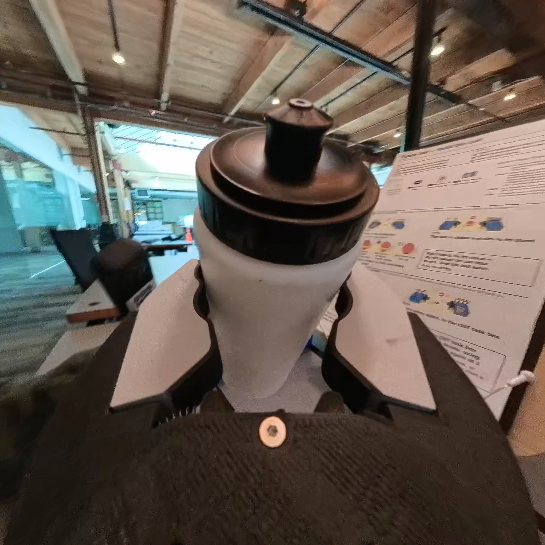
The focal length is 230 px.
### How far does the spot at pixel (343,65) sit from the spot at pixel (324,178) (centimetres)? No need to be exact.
About 487 centimetres.

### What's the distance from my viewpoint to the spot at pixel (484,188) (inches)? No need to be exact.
About 14 inches.

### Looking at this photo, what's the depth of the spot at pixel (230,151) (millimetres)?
About 75 millimetres.

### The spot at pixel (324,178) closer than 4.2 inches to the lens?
Yes.

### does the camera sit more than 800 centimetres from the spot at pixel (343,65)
No.

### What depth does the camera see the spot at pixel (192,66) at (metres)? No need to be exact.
About 3.63 metres.

